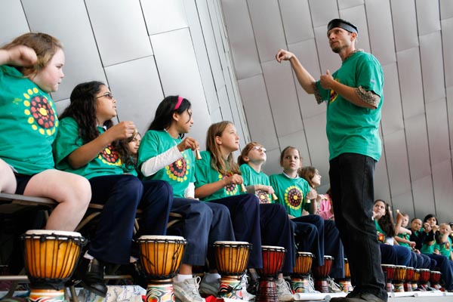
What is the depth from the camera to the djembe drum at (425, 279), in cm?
687.5
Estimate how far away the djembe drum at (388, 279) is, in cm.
563.3
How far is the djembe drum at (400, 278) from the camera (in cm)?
585.5
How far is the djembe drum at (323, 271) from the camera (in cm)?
436.7
